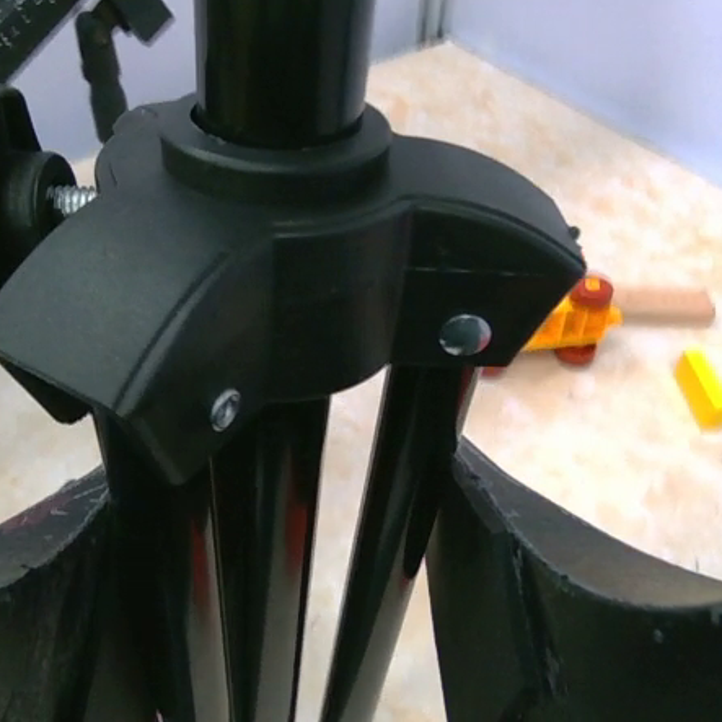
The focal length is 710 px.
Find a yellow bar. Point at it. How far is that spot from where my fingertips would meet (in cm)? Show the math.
Where the fingertips would meet: pixel (306, 433), depth ≈ 14.9 cm
Yellow bar: pixel (701, 387), depth ≈ 45.1 cm
Forward = object depth - fingertip depth = 45.1 - 14.9 = 30.2 cm
Right of the fingertips ≈ 24.6 cm
Down from the fingertips ≈ 1.3 cm
Total distance = √(forward² + right² + down²) = √(30.2² + 24.6² + 1.3²) = 39.0 cm
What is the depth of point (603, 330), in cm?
47.5
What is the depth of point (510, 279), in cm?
8.4
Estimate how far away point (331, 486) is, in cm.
42.3
